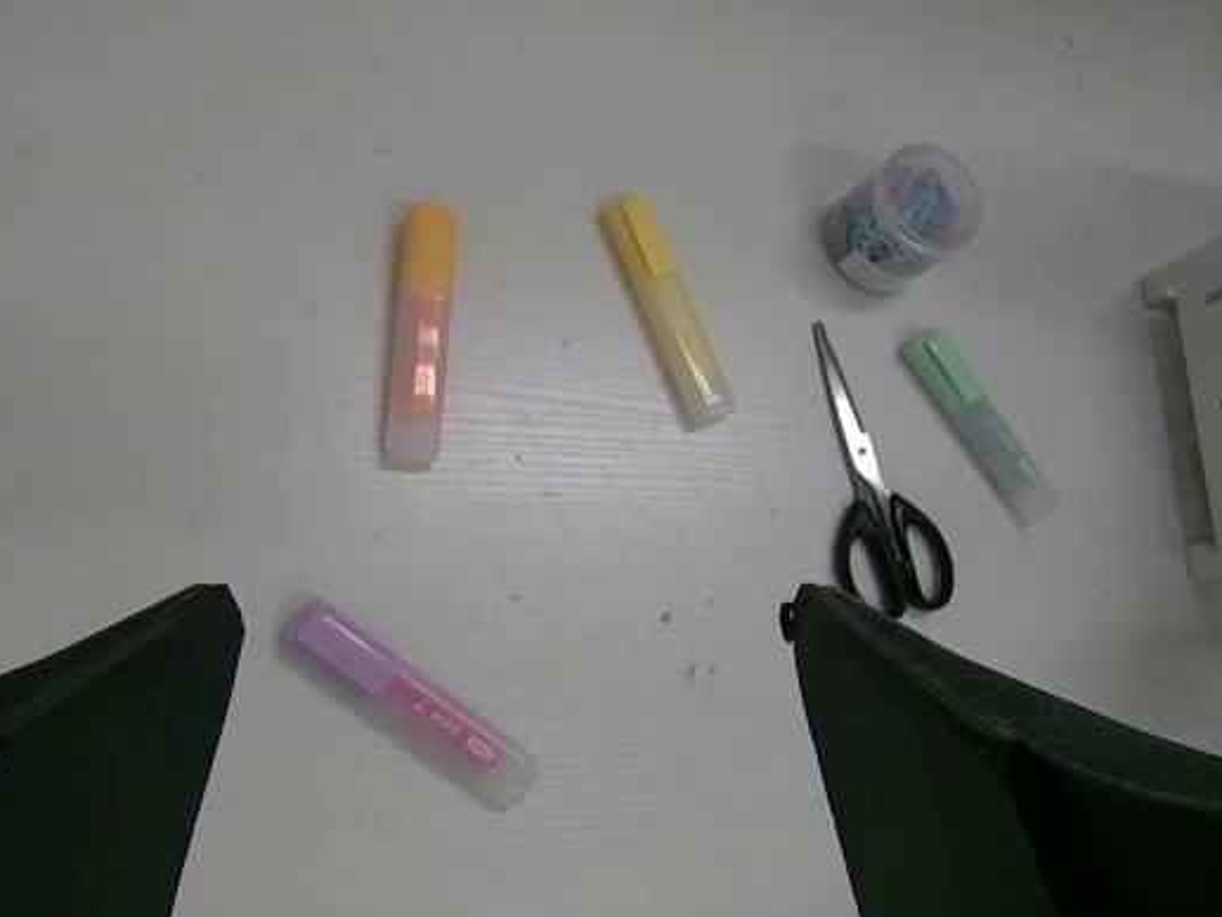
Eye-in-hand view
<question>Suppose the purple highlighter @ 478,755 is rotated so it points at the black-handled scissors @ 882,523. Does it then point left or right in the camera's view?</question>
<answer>Right.</answer>
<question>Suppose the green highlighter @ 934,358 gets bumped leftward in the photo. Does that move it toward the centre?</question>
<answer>Yes.</answer>
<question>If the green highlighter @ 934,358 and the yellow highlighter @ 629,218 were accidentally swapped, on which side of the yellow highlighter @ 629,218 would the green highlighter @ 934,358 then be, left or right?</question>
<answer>Left.</answer>
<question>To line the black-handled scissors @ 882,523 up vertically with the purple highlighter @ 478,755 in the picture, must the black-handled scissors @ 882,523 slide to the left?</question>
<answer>Yes.</answer>
